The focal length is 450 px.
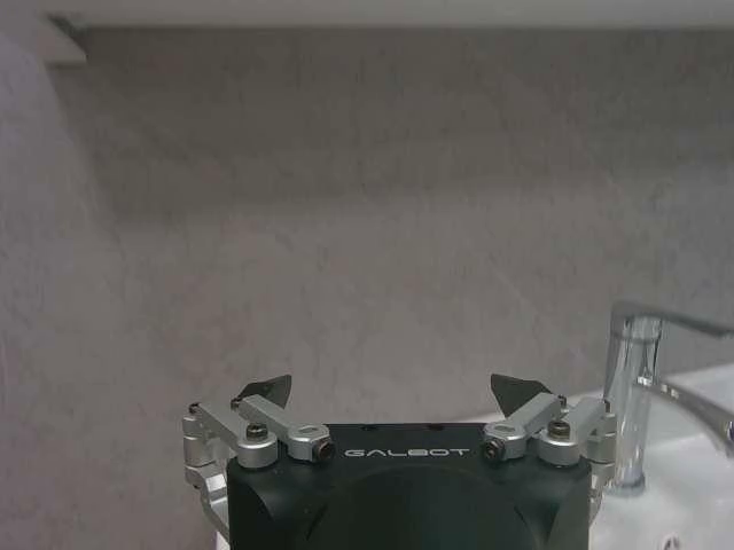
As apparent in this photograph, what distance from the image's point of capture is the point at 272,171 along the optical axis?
1.257 feet

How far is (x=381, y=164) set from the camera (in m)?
0.405

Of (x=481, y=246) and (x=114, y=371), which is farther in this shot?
(x=481, y=246)

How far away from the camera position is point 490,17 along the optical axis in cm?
39.4

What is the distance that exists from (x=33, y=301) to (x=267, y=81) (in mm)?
260

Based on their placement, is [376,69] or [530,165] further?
[530,165]

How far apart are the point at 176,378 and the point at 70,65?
0.859 feet

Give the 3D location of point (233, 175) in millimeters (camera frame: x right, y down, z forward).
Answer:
(-116, -88, 376)

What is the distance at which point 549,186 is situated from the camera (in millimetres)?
452

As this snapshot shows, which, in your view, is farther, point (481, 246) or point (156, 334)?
point (481, 246)

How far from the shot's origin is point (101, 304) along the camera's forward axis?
36.8 centimetres

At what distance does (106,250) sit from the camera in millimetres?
362

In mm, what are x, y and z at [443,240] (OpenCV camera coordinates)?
(69, -39, 434)

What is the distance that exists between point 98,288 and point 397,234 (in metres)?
0.260

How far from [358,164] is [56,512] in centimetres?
40.7

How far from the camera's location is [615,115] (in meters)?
0.455

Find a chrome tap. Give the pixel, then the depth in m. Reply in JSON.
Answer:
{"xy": [631, 401], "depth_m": 0.419}

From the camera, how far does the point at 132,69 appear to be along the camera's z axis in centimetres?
34.3
